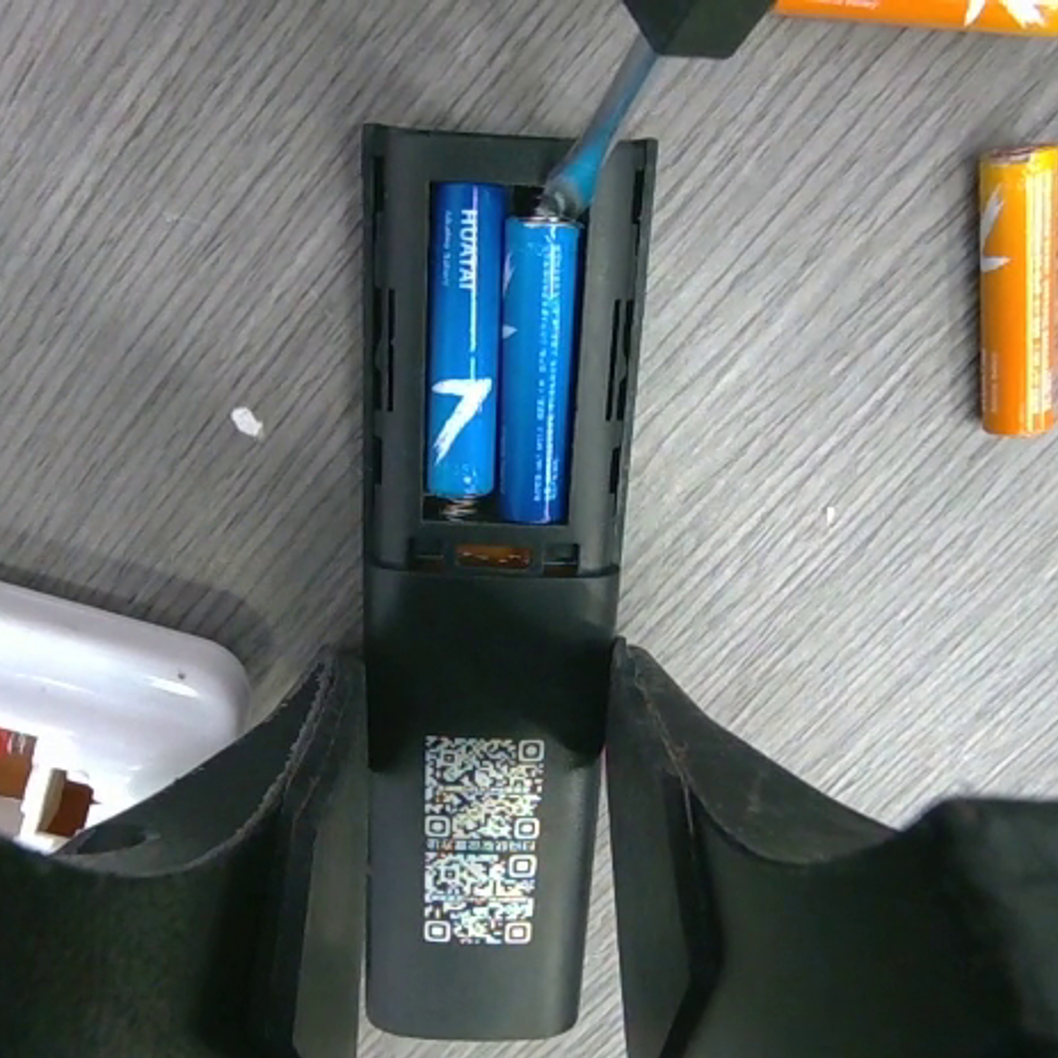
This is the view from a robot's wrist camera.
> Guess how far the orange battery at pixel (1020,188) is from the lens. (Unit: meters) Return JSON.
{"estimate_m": 0.128}
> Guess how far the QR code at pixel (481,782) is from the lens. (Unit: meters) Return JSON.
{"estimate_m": 0.142}
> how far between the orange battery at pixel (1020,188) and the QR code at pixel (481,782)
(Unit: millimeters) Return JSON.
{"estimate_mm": 119}
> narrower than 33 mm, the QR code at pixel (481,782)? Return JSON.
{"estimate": true}
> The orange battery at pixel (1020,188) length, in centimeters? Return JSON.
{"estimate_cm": 4.2}
